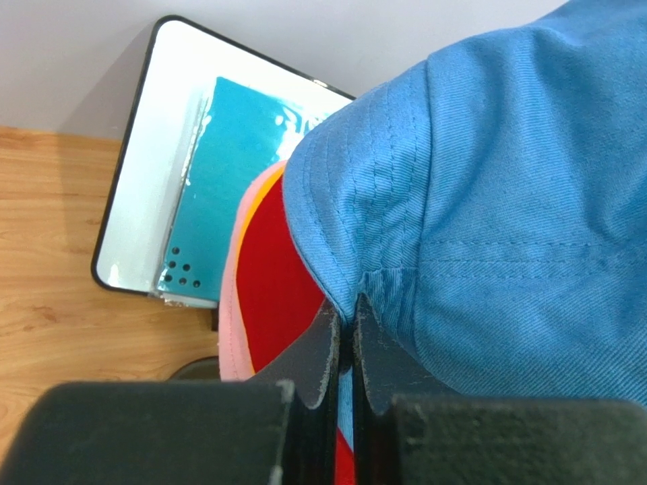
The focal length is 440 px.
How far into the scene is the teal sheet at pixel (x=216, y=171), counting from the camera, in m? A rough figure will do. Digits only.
0.48

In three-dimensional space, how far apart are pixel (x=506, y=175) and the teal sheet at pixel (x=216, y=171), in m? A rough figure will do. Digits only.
0.38

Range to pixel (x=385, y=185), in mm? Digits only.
150

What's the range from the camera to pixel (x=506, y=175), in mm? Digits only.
151

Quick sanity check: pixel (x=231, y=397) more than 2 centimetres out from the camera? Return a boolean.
true

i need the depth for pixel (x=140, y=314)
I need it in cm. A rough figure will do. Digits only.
50

